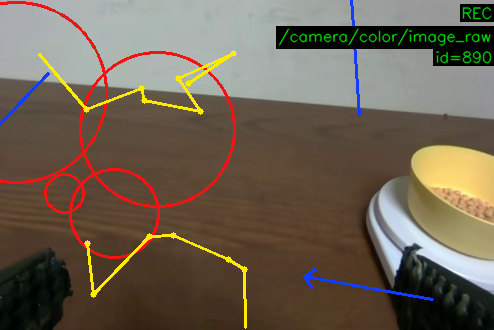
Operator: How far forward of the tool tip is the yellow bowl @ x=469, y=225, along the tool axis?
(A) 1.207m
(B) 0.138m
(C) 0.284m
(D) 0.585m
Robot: B
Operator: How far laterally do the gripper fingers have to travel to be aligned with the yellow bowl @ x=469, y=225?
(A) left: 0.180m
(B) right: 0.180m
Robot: B
